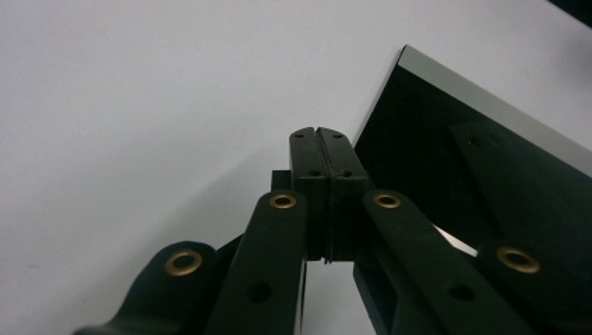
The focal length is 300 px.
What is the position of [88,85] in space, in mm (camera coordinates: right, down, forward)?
(-95, -37, 138)

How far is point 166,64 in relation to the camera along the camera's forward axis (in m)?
0.16

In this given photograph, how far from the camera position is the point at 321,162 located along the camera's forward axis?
94mm

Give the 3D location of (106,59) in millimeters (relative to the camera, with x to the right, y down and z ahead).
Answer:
(-93, -53, 148)

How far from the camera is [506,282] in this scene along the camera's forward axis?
5.4 centimetres

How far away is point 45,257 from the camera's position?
0.10 m

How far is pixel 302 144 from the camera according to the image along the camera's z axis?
107 mm

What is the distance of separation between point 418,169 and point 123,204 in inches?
5.50

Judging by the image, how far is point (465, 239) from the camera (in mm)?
141

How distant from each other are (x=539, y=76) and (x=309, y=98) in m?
0.23

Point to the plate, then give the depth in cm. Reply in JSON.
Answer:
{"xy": [487, 173], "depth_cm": 17.2}

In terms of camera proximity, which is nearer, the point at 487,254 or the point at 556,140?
the point at 487,254

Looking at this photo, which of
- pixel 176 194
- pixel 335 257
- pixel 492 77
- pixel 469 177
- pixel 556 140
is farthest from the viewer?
pixel 492 77

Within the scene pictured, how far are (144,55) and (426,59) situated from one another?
0.616 ft

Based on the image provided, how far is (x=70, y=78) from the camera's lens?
13.7 centimetres

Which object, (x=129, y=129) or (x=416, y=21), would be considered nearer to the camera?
(x=129, y=129)

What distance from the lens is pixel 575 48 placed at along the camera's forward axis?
0.32 meters

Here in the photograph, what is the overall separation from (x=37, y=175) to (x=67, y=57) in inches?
2.48
